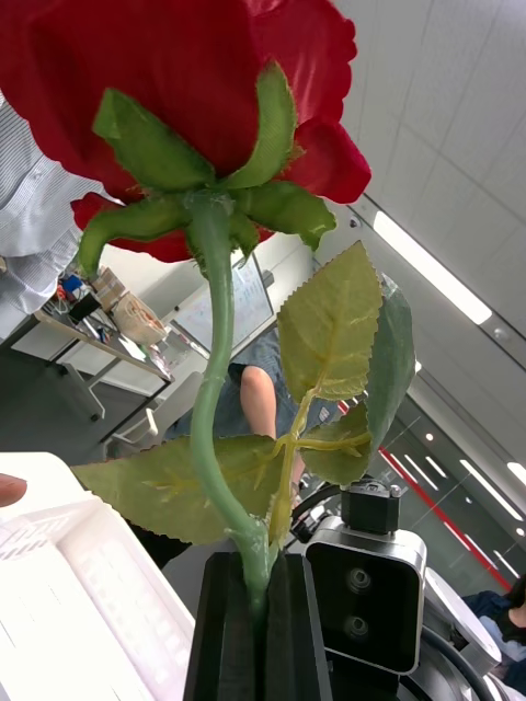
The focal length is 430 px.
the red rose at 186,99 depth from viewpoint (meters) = 0.09
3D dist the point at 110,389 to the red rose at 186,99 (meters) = 4.33
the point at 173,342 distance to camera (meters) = 4.21
